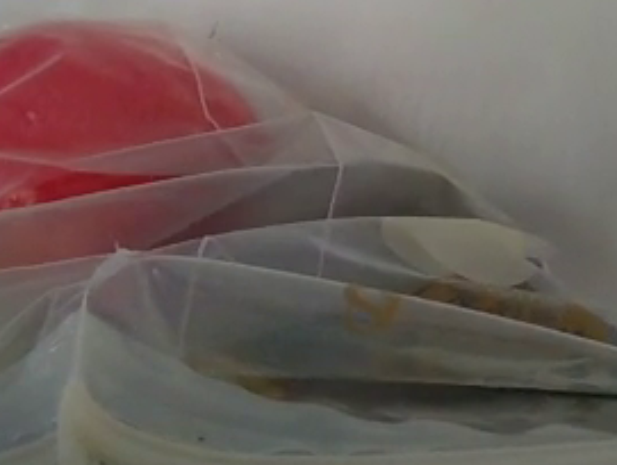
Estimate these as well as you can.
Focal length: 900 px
spatial distance the surface at (474, 172) to the surface at (10, 14) ... 16.2 centimeters
the surface at (10, 14) depth estimate ... 28.4 centimeters
the surface at (449, 80) distance from lens ... 21.1 centimeters
viewer distance to the surface at (577, 165) ... 19.5 centimeters
the surface at (449, 80) distance from the surface at (577, 165) ... 3.7 centimeters
